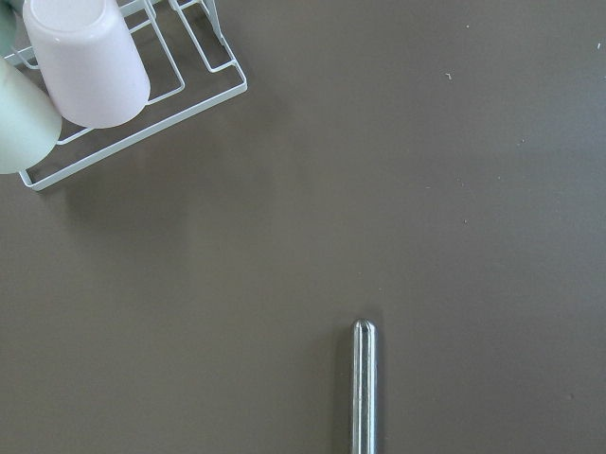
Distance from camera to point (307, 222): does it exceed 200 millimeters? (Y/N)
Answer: Y.
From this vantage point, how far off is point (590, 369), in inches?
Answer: About 16.3 inches.
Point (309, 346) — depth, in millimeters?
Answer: About 403 millimeters.
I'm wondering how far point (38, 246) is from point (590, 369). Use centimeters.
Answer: About 52.9 centimeters.
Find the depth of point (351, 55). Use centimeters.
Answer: About 45.8 centimeters.
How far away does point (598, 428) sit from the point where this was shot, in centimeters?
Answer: About 40.5 centimeters.
